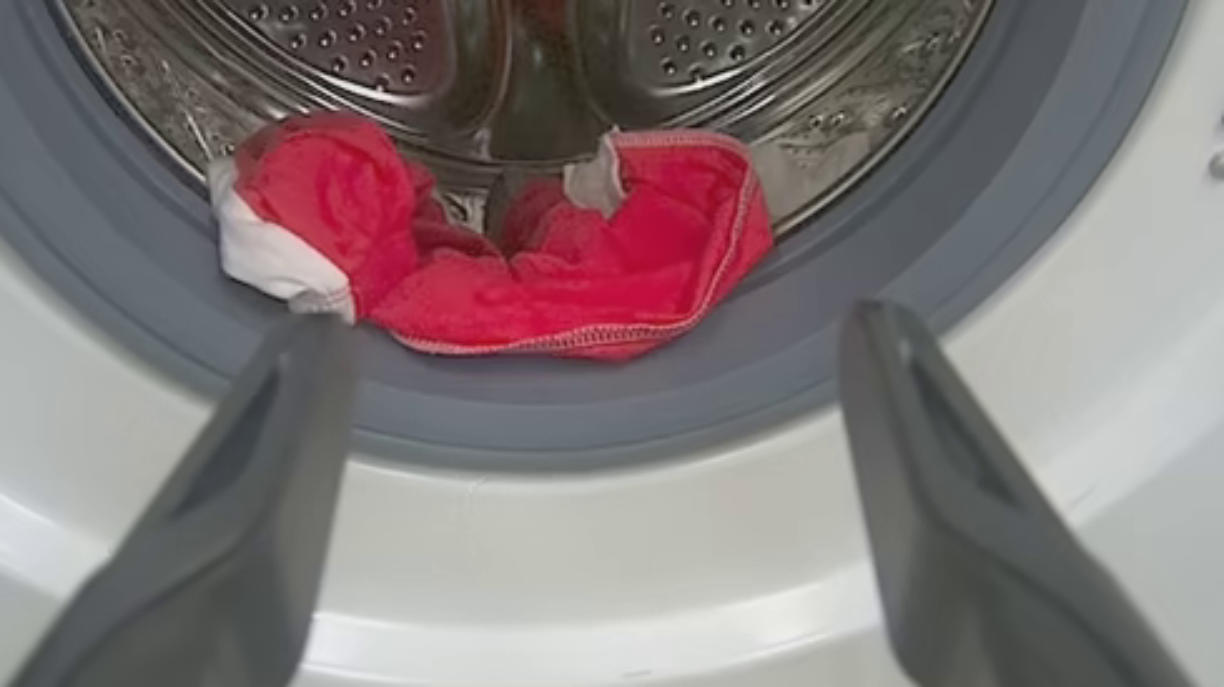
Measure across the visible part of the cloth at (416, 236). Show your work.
True size ≈ 17.5 cm
Endpoints: (219, 227), (765, 252)
Size in the image = √((765 - 219)² + (252 - 227)²) = 547 px
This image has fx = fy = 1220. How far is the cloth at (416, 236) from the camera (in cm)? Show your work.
Depth = focal length × true size / size in the image = 1220 × 17.5 / 547 = 39.0 cm
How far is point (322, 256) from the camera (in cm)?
37.9
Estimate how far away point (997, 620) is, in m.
0.07
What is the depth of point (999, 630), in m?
0.07
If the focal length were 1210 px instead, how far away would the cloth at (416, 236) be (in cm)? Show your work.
Depth = focal length × true size / size in the image = 1210 × 17.5 / 547 = 38.7 cm
